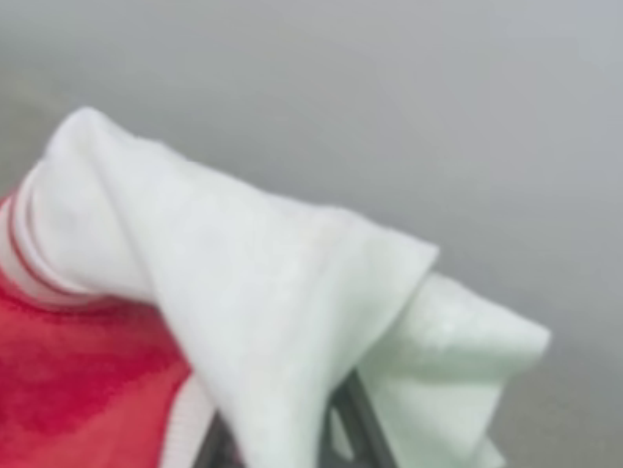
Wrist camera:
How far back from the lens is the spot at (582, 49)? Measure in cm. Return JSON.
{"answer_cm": 53.3}

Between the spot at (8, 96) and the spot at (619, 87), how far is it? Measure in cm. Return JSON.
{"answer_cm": 45.9}

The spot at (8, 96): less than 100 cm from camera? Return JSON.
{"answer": true}

